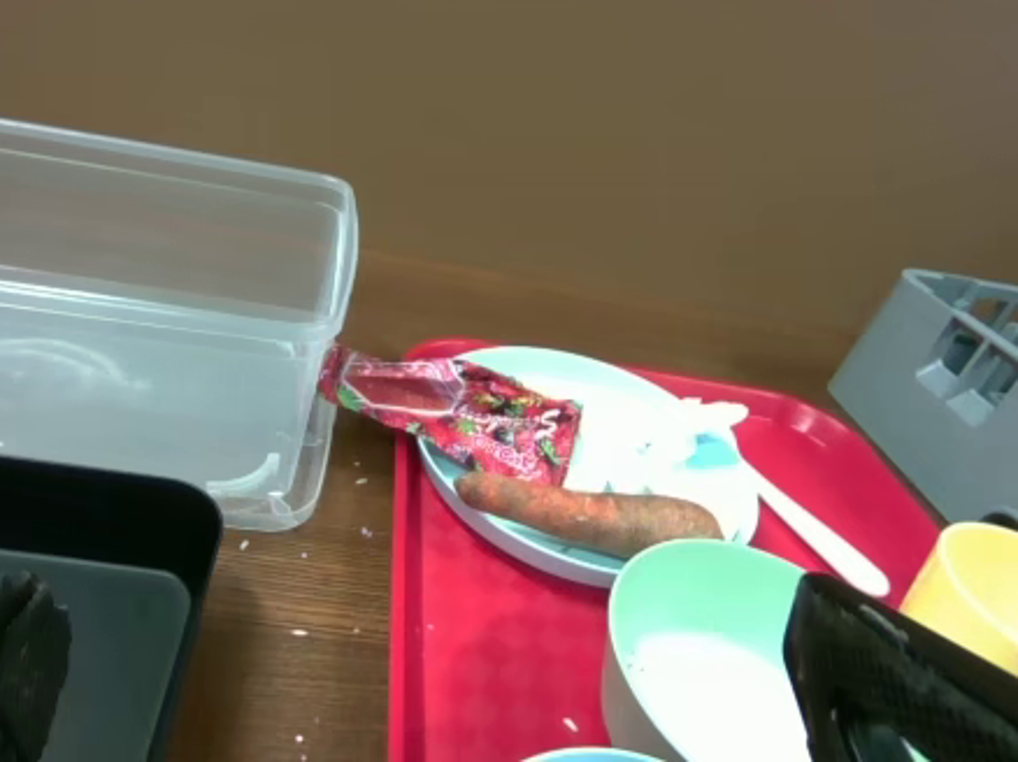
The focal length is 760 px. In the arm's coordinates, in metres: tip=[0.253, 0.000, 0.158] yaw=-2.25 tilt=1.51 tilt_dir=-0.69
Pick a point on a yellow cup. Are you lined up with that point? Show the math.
Yellow cup: at (1007, 595)
Where the gripper would land if it went straight down: below the picture
Error right in the picture ≈ 0.249 m
Error up in the picture ≈ 0.139 m
Picture right, in the arm's axes = (cos(yaw), sin(yaw)) = (cos(-2.25), sin(-2.25)) = (-0.628, -0.778)
Picture up, in the arm's axes = (-sin(yaw), cos(yaw)) = (0.778, -0.628)
Move = error right * picture right + error up * picture up = 0.249 * (-0.628, -0.778) + 0.139 * (0.778, -0.628) = (-0.048, -0.281) m
New position = tip + move = (0.253, 0.000) + (-0.048, -0.281) = (0.205, -0.281) m
Distance to move = sqrt((-0.048)^2 + (-0.281)^2) = 0.285 m
Lined up (within 0.02 m)? 0.285 >= 0.02, so no
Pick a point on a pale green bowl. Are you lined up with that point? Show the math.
Pale green bowl: at (696, 586)
Where the gripper would land if it went straight down: below the picture
Error right in the picture ≈ 0.136 m
Error up in the picture ≈ 0.148 m
Picture right, in the arm's axes = (cos(yaw), sin(yaw)) = (cos(-2.25), sin(-2.25)) = (-0.628, -0.778)
Picture up, in the arm's axes = (-sin(yaw), cos(yaw)) = (0.778, -0.628)
Move = error right * picture right + error up * picture up = 0.136 * (-0.628, -0.778) + 0.148 * (0.778, -0.628) = (0.030, -0.199) m
New position = tip + move = (0.253, 0.000) + (0.030, -0.199) = (0.283, -0.199) m
Distance to move = sqrt(0.030^2 + (-0.199)^2) = 0.201 m
Lined up (within 0.02 m)? 0.201 >= 0.02, so no
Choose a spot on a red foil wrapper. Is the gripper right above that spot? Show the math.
Red foil wrapper: at (505, 428)
Where the gripper would land if it went straight down: below the picture
Error right in the picture ≈ 0.065 m
Error up in the picture ≈ 0.240 m
Picture right, in the arm's axes = (cos(yaw), sin(yaw)) = (cos(-2.25), sin(-2.25)) = (-0.628, -0.778)
Picture up, in the arm's axes = (-sin(yaw), cos(yaw)) = (0.778, -0.628)
Move = error right * picture right + error up * picture up = 0.065 * (-0.628, -0.778) + 0.240 * (0.778, -0.628) = (0.146, -0.201) m
New position = tip + move = (0.253, 0.000) + (0.146, -0.201) = (0.399, -0.201) m
Distance to move = sqrt(0.146^2 + (-0.201)^2) = 0.248 m
Lined up (within 0.02 m)? 0.248 >= 0.02, so no
